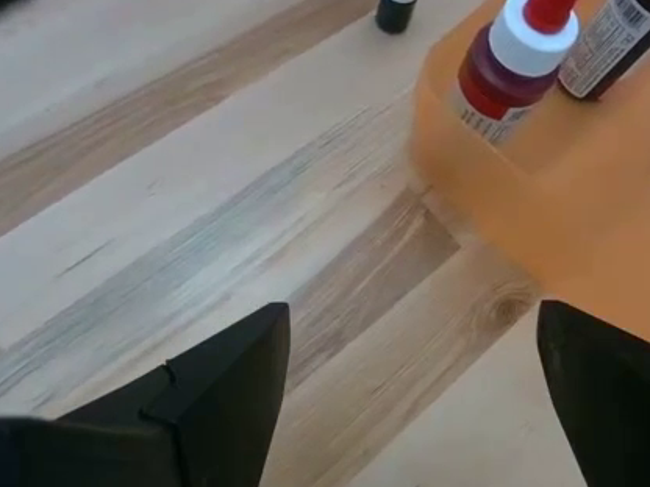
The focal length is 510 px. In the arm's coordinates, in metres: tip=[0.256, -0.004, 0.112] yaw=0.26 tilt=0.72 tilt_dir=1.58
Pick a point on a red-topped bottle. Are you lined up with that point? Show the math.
Red-topped bottle: at (519, 47)
Spot straight below the gripper: (336, 375)
Gap right in the image ≈ 0.045 m
Gap up in the image ≈ 0.100 m
Image right, in the arm's axes = (cos(yaw), sin(yaw)) = (cos(0.26), sin(0.26)) = (0.966, 0.257)
Image up, in the arm's axes = (-sin(yaw), cos(yaw)) = (-0.257, 0.966)
Move = gap right × image right + gap up × image up = 0.045 × (0.966, 0.257) + 0.100 × (-0.257, 0.966) = (0.018, 0.108) m
Target = tip + move = (0.256, -0.004) + (0.018, 0.108) = (0.274, 0.104) m
Distance to move = √(0.018² + 0.108²) = 0.109 m
Lined up (within 0.02 m)? 0.109 ≥ 0.02, so no
